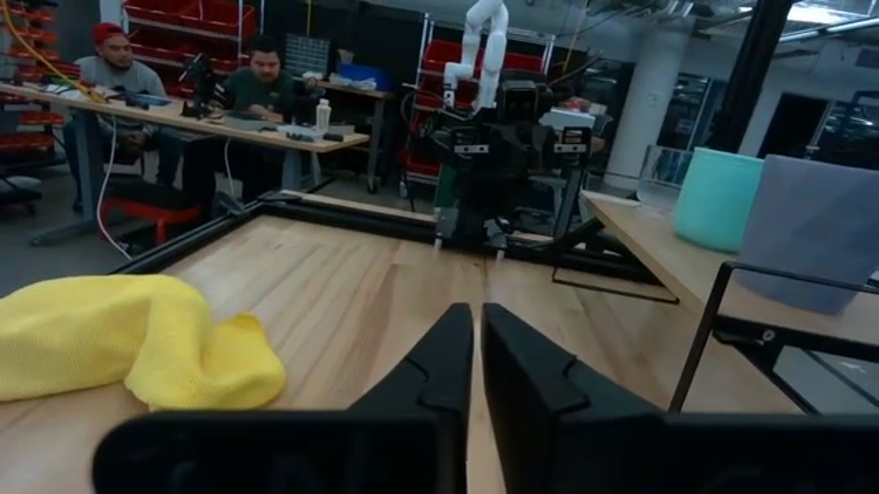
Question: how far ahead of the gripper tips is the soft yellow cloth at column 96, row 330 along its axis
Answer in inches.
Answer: 7 inches

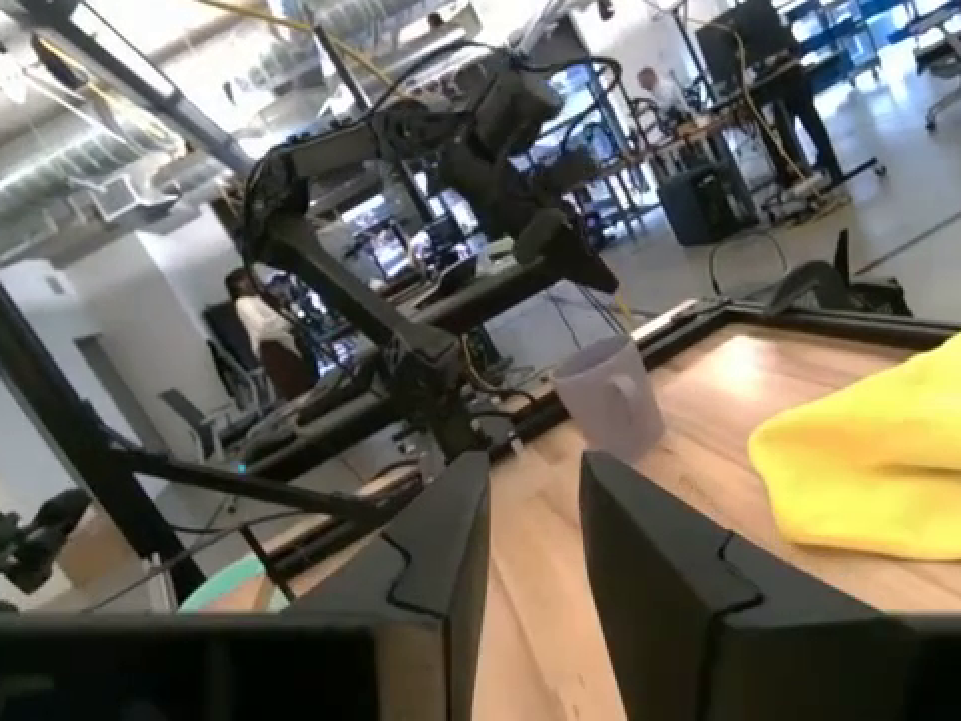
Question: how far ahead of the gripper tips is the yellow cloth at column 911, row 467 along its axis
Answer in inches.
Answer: 9 inches

